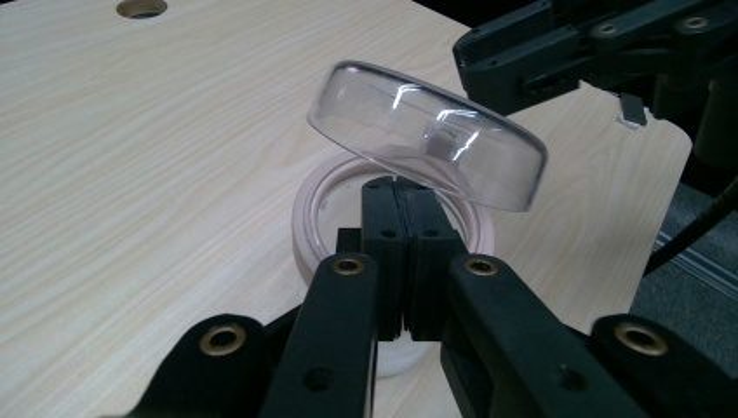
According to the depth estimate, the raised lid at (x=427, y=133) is 102 mm from the camera.
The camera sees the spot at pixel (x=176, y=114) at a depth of 305 mm.
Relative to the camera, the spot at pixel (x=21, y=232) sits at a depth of 229 mm.
